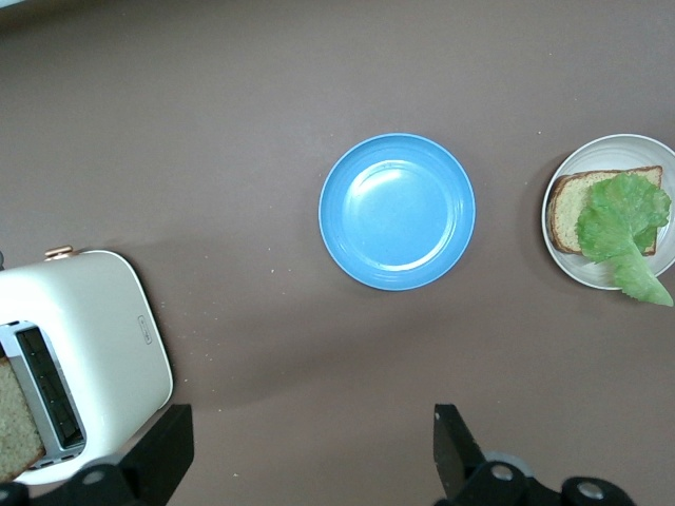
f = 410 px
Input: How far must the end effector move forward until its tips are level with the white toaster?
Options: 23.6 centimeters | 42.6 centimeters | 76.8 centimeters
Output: 23.6 centimeters
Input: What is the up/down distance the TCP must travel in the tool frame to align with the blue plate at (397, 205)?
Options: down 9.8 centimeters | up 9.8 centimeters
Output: up 9.8 centimeters
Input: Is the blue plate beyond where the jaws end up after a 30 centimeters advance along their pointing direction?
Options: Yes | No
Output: Yes
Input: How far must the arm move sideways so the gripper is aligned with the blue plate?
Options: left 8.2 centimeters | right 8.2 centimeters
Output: right 8.2 centimeters
